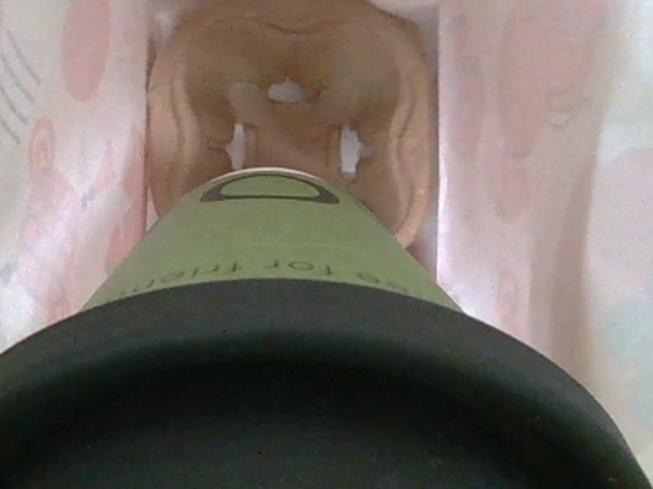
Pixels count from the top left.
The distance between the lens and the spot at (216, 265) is 8 centimetres.
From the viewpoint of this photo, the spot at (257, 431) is 6 centimetres away.
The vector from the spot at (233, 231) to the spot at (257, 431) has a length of 4 centimetres.
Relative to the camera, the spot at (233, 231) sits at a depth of 9 centimetres.
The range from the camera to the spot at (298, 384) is 6 centimetres.
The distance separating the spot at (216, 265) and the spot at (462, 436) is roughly 3 centimetres.
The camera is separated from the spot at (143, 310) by 6 centimetres.
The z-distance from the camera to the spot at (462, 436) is 6 centimetres.
